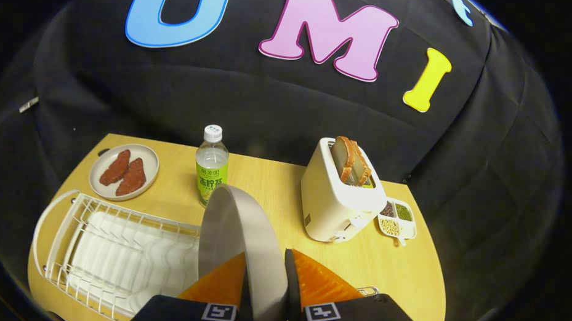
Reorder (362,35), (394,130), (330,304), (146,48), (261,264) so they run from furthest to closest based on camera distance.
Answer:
(394,130) > (362,35) > (146,48) > (261,264) > (330,304)

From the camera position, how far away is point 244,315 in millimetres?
60

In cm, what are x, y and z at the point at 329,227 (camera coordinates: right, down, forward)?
(8.5, 14.7, 36.6)

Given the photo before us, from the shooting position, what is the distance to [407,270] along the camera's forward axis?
381 mm

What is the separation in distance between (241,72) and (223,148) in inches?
10.68

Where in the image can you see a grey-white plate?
(237,233)

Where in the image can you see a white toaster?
[337,197]

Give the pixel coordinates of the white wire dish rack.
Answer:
(115, 251)

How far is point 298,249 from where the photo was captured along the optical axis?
1.249ft

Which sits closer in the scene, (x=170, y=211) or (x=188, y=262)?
(x=188, y=262)

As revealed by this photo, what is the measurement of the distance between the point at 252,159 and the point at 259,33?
0.40 m

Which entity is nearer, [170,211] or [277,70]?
[170,211]

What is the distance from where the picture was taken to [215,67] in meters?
0.44

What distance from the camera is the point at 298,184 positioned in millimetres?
537

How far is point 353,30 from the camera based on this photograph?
41.3 centimetres

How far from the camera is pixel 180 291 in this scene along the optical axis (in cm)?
23.0

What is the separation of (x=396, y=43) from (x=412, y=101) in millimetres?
256

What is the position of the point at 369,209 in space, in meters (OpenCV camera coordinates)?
(0.152, 0.098, 0.331)

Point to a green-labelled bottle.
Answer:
(212, 165)

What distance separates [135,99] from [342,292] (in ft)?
2.20

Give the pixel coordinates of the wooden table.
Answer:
[405,270]

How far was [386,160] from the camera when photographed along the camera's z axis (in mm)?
797
